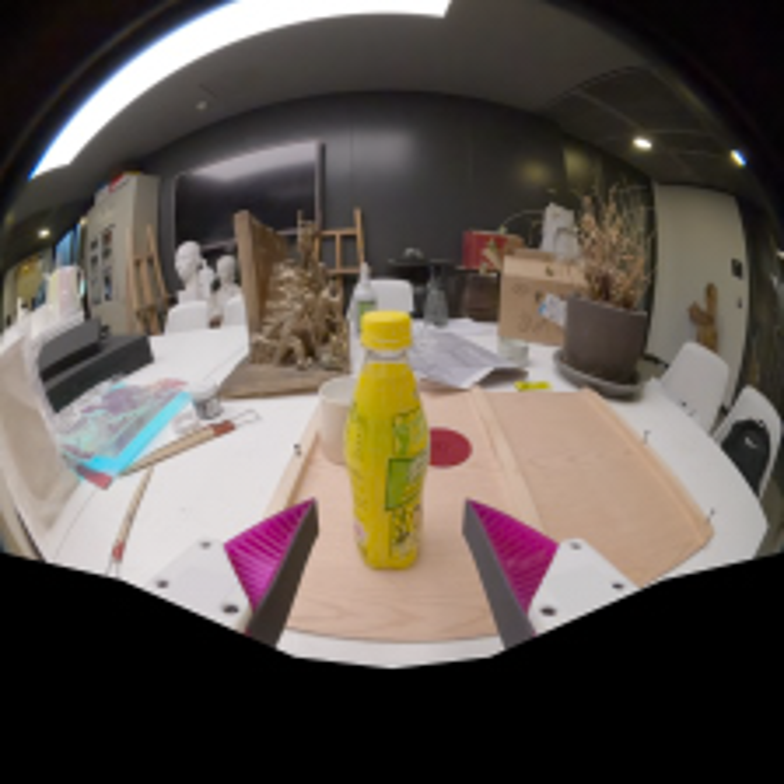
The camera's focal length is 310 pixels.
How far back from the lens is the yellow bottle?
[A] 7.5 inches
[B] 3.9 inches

A

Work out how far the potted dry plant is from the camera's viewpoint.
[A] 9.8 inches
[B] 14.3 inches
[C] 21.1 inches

C

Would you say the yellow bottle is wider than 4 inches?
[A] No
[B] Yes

A

